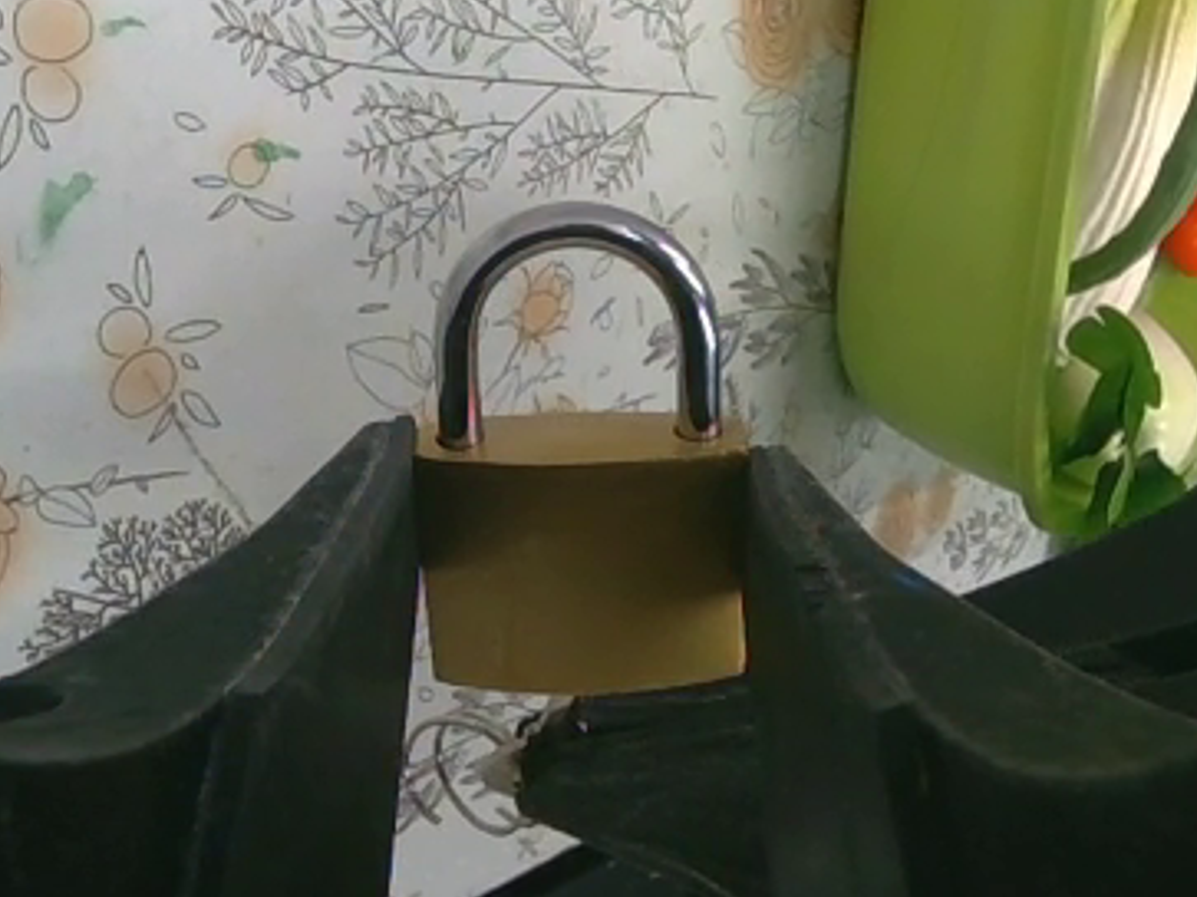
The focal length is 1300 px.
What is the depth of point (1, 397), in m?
0.201
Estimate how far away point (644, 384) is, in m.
0.338
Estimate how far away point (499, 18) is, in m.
0.271
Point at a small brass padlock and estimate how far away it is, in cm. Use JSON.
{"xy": [578, 532], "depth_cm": 13.6}
